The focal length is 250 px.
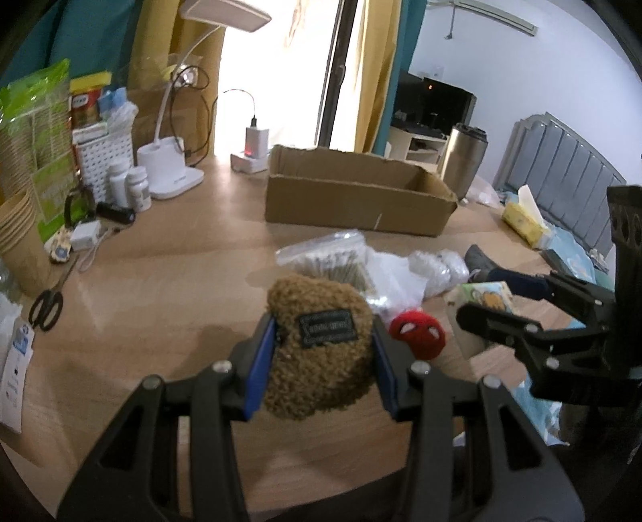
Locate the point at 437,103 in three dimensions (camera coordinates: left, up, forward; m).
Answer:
(-0.939, 1.232, 1.492)

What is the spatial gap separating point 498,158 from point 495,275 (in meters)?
2.238

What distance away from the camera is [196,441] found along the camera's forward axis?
0.044 meters

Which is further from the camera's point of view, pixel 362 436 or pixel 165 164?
pixel 165 164

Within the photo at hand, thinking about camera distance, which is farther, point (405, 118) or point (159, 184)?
point (405, 118)

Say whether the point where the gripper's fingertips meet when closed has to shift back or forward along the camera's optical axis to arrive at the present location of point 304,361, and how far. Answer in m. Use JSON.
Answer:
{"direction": "back", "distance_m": 0.036}

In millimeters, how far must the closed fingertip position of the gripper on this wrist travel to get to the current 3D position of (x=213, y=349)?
99

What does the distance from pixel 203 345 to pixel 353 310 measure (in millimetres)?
132

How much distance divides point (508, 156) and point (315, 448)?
239.3 centimetres

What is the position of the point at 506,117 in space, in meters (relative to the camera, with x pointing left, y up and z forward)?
(-1.605, 1.221, 1.372)

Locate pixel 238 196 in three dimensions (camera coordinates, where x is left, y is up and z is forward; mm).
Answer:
(122, 95, 352)

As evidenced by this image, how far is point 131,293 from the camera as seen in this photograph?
0.189 m

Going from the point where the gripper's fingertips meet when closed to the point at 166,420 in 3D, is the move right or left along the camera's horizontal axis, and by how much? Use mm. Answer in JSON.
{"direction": "left", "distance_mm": 48}

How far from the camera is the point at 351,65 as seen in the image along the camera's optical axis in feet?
3.173

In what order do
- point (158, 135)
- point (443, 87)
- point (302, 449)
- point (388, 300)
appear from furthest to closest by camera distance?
point (443, 87) > point (158, 135) > point (388, 300) > point (302, 449)

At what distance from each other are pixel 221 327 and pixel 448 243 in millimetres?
328

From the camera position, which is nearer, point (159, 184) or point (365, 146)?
point (159, 184)

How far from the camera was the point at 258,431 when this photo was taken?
0.433 feet

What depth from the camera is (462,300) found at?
0.136 meters

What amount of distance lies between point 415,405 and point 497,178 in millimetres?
2395

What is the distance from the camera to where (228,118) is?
1105mm

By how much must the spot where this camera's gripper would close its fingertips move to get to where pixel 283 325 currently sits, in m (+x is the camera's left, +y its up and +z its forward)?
(0.016, 0.006, -0.024)

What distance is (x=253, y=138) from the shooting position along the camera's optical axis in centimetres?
39.2

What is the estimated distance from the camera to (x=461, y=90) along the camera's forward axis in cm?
131.6

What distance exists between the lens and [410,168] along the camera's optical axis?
0.389 m

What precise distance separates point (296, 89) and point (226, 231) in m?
1.256

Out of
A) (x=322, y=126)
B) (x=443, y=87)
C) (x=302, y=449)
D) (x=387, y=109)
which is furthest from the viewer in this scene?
(x=443, y=87)
